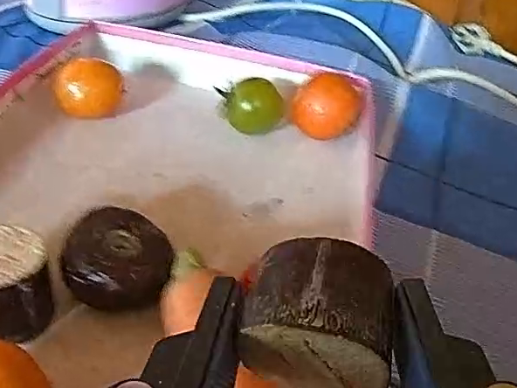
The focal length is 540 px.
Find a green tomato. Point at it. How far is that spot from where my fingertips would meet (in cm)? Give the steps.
Where the fingertips would meet: pixel (314, 290), depth: about 13.1 cm
Green tomato: pixel (255, 104), depth: about 28.3 cm
Ahead = object depth - fingertip depth = 28.3 - 13.1 = 15.2 cm
Right of the fingertips: about -3.1 cm
Down from the fingertips: about -5.9 cm
Total distance = sqrt(ahead^2 + right^2 + down^2) = sqrt(15.2^2 + (-3.1)^2 + (-5.9)^2) = 16.6 cm
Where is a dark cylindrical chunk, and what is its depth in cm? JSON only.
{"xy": [318, 325], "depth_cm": 9.4}
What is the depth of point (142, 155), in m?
0.261
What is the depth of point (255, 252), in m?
0.222
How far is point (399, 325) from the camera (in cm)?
10.3
